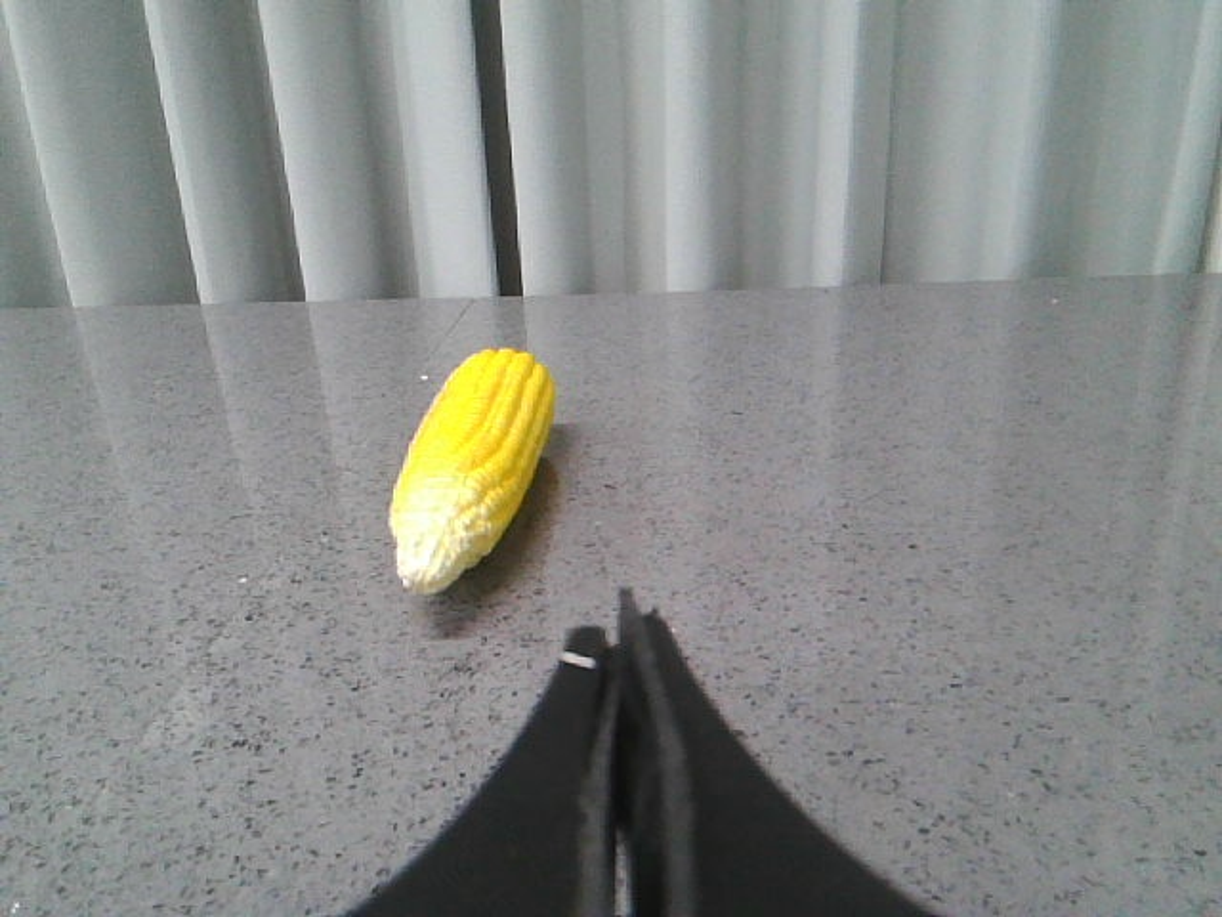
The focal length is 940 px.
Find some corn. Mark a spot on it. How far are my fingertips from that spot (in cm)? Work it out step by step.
Where the fingertips would meet: at (629, 694), depth: about 11.7 cm
Corn: at (478, 444), depth: about 34.1 cm
Ahead = object depth - fingertip depth = 34.1 - 11.7 = 22.4 cm
Right of the fingertips: about -4.9 cm
Down from the fingertips: about -2.9 cm
Straight-line distance = sqrt(ahead^2 + right^2 + down^2) = sqrt(22.4^2 + (-4.9)^2 + (-2.9)^2) = 23.1 cm
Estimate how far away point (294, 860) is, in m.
0.219
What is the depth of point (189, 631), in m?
0.311
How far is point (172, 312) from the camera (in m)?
0.743
